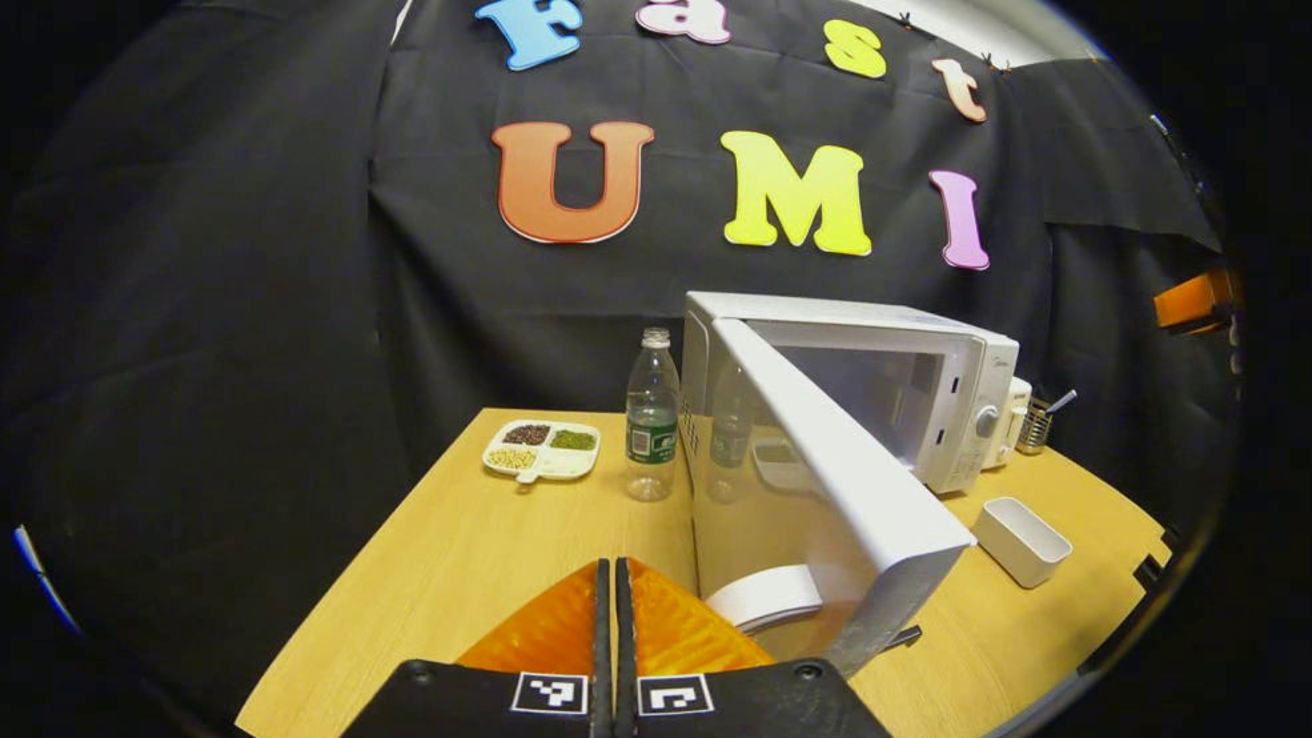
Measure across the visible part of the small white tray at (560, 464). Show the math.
Real size ≈ 15.2 cm
Edges: (484, 451), (598, 451)
Size in pixels = 598 − 484 = 114 px
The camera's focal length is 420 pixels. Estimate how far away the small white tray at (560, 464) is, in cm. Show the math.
Depth = focal length × real size ÷ size in pixels = 420 × 15.2 ÷ 114 = 56.0 cm
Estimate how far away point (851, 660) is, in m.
0.098
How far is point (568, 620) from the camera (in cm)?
9.9
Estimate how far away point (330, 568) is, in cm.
59.9
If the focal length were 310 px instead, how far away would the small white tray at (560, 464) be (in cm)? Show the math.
Depth = focal length × real size ÷ size in pixels = 310 × 15.2 ÷ 114 = 41.3 cm
